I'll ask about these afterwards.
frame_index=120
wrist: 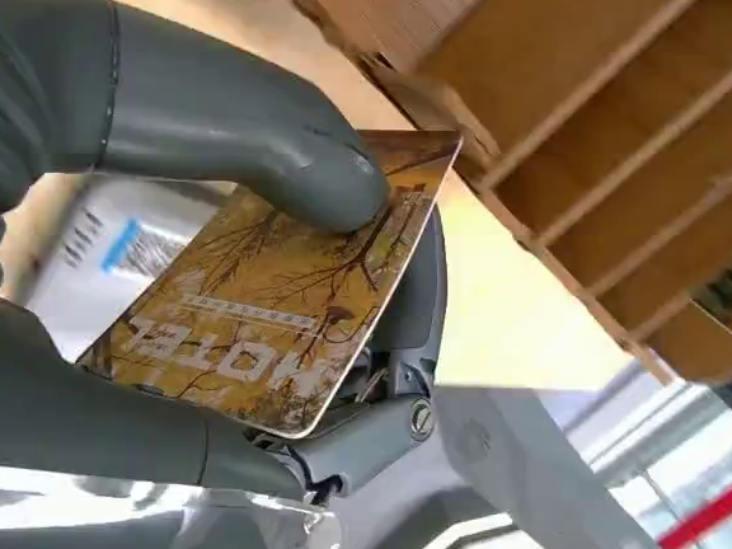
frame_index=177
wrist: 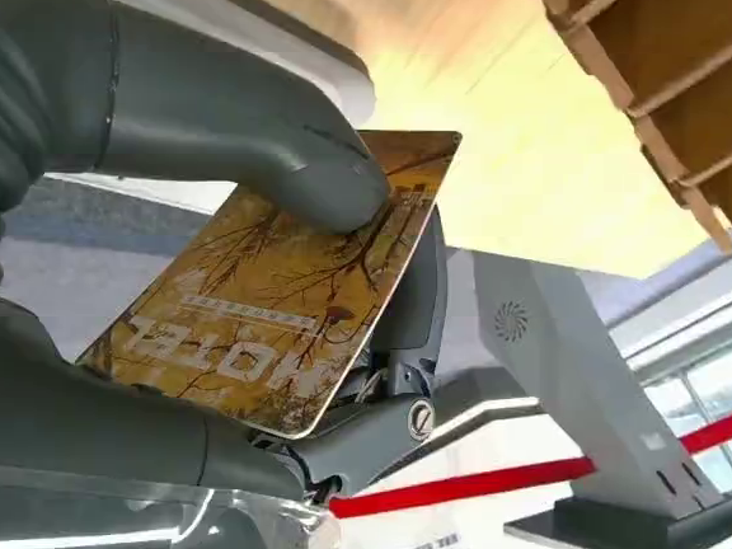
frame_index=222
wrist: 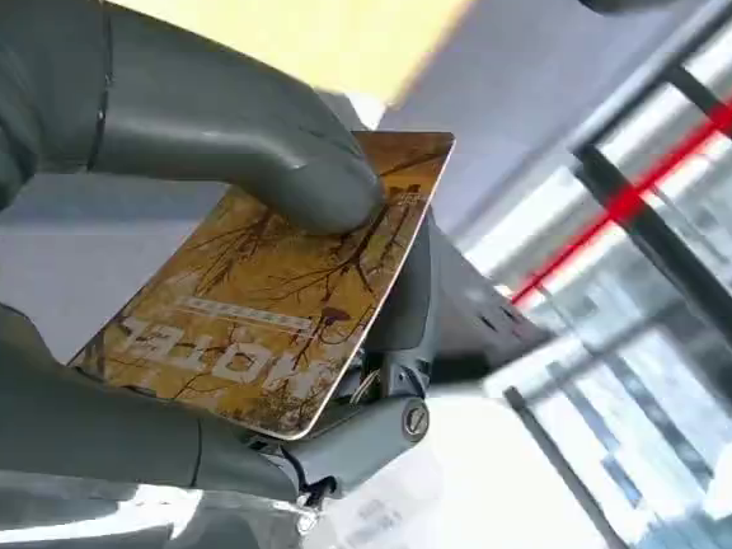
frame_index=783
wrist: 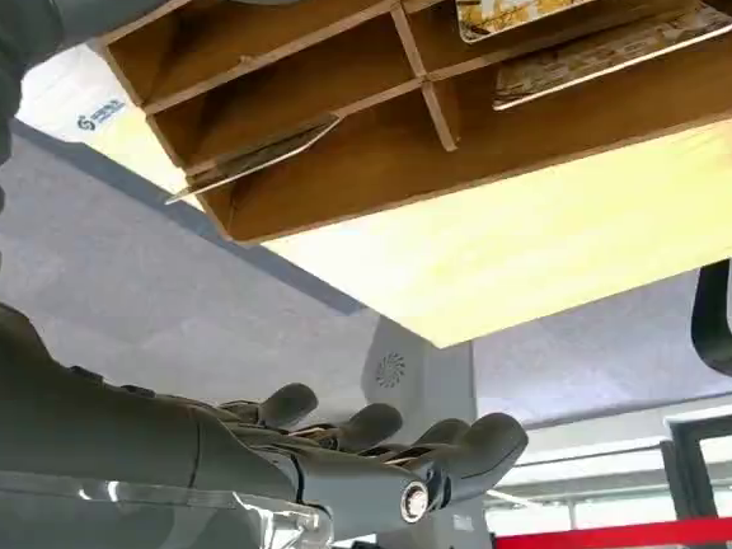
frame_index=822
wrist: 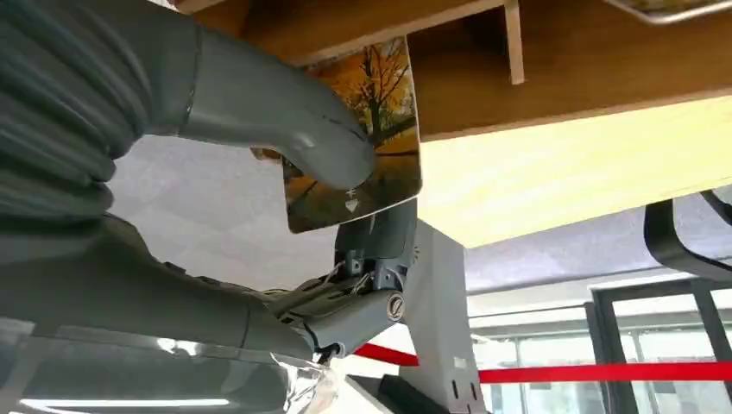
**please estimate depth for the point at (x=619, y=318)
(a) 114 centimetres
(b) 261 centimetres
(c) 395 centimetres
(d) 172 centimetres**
(b) 261 centimetres

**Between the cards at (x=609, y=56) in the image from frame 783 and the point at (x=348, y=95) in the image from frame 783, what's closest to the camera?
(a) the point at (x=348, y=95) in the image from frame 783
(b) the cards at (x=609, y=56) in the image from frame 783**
(b) the cards at (x=609, y=56) in the image from frame 783

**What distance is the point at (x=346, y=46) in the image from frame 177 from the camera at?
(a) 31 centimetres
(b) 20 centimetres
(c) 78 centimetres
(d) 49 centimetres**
(b) 20 centimetres

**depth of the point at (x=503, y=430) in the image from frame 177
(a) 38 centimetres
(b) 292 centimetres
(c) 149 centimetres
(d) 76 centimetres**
(b) 292 centimetres

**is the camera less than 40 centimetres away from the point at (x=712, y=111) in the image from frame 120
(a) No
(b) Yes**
(b) Yes

